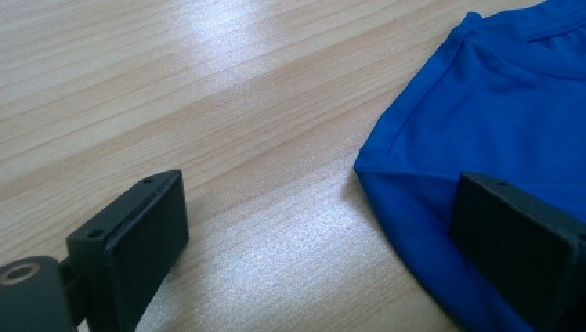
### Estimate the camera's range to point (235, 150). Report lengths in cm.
About 11.4 cm.

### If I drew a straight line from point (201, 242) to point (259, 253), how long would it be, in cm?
Around 1.9 cm, point to point.

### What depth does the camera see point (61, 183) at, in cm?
Its depth is about 10.6 cm.

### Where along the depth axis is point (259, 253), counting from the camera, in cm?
9.5 cm.

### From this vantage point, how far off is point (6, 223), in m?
It's about 0.099 m away.

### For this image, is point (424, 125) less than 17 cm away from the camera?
yes

